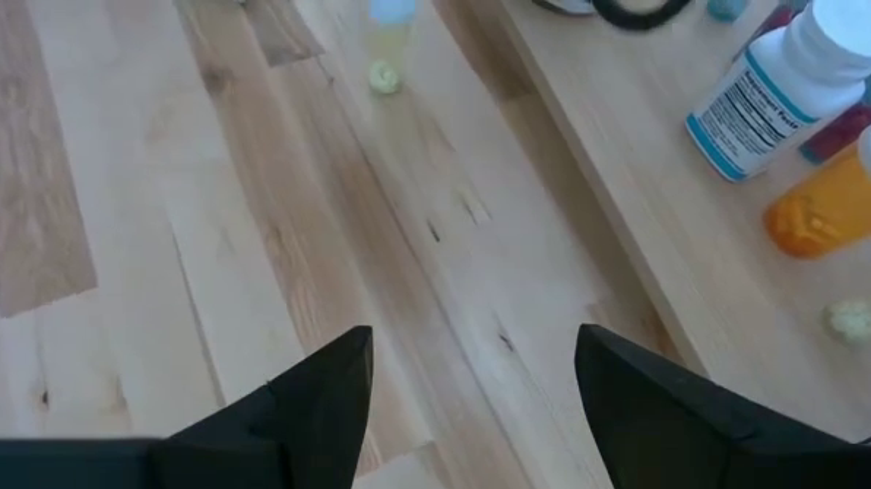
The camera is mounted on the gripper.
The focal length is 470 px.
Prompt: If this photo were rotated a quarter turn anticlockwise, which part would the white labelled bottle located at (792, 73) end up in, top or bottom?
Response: top

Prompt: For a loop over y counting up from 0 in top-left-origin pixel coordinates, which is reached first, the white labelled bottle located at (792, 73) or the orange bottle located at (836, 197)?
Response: the white labelled bottle

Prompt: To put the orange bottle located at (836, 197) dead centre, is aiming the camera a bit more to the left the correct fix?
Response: no

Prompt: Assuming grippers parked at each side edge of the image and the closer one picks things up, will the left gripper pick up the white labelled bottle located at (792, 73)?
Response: no

